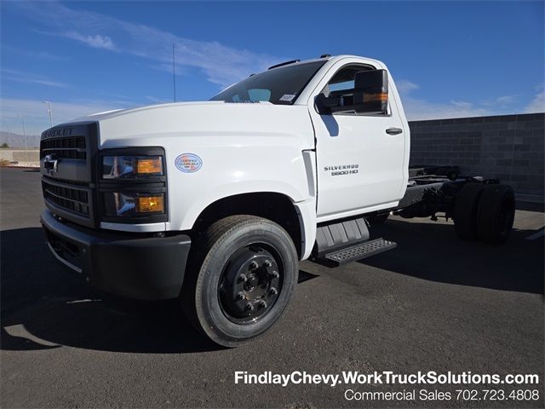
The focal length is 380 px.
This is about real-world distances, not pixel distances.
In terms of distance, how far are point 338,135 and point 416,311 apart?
5.81 feet

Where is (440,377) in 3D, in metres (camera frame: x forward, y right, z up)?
(2.49, 1.12, -1.15)

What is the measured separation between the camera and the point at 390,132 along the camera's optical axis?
13.0ft

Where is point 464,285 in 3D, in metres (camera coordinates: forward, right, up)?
(4.14, 2.12, -0.90)

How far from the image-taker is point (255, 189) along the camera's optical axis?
9.02 ft

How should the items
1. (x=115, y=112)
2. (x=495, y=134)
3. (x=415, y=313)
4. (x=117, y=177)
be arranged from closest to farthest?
(x=117, y=177)
(x=115, y=112)
(x=415, y=313)
(x=495, y=134)

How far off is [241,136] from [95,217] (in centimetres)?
112

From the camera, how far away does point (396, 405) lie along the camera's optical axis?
2.25 meters

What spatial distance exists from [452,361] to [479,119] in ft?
37.6

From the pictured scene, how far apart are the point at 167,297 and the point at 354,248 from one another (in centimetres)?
196

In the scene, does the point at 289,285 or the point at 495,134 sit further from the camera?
the point at 495,134

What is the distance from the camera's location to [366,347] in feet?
9.33

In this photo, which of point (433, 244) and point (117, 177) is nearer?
point (117, 177)

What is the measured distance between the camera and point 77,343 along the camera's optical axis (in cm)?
285

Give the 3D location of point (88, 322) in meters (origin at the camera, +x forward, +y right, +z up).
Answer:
(3.16, -1.55, -0.99)

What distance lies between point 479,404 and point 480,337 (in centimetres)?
85

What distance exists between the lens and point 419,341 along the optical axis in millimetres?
2932

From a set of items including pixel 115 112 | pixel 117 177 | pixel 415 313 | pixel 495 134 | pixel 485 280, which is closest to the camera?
pixel 117 177

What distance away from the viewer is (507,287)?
4.12 meters

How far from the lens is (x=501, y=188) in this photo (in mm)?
6023

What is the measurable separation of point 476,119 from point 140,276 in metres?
12.7

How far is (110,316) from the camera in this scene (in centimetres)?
326

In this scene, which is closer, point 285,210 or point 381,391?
point 381,391
